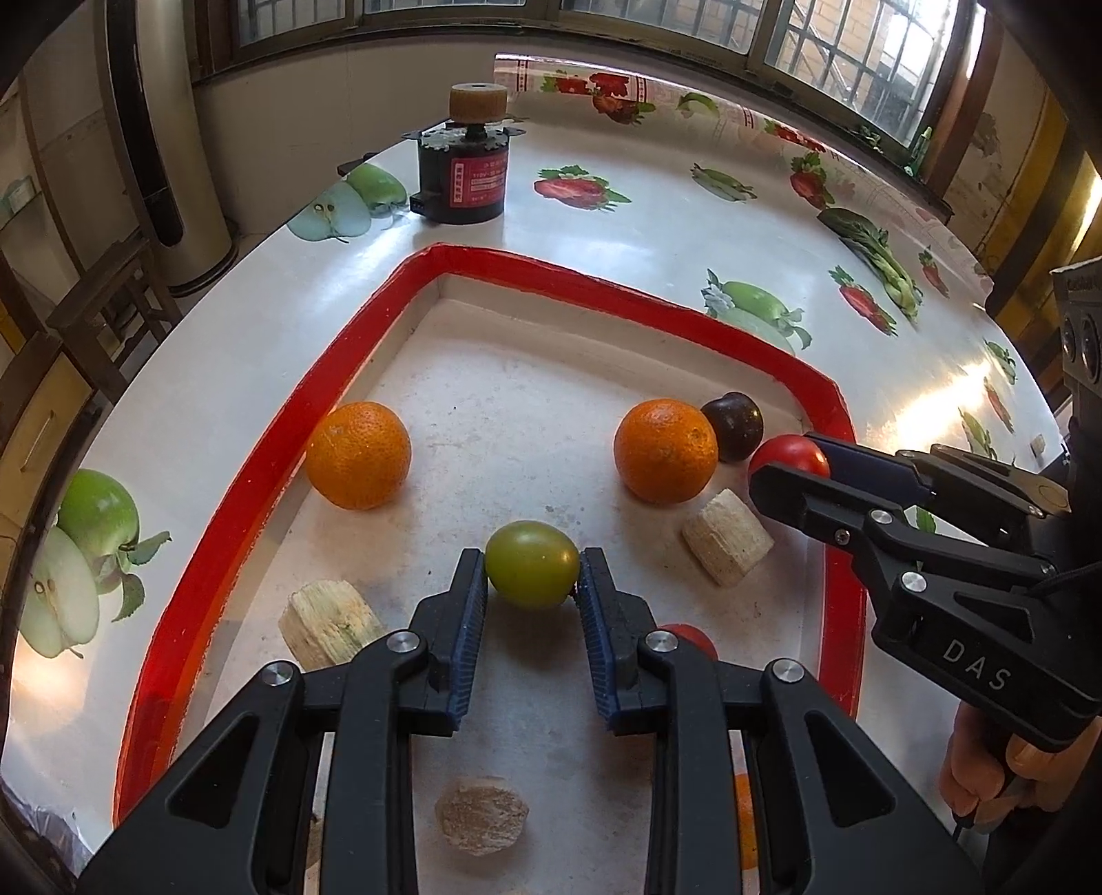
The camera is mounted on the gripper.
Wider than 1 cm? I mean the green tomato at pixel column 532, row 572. yes
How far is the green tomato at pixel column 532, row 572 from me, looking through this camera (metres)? Approximately 0.111 m.
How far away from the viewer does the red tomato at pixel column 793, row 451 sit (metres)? Roughly 0.128 m from the viewpoint.
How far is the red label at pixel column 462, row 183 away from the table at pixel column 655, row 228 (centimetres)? Best guess: 14.0 cm.
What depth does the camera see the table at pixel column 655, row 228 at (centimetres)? I'd estimate 26.6 cm.
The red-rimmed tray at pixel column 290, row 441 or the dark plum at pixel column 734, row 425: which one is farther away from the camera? Farther: the dark plum
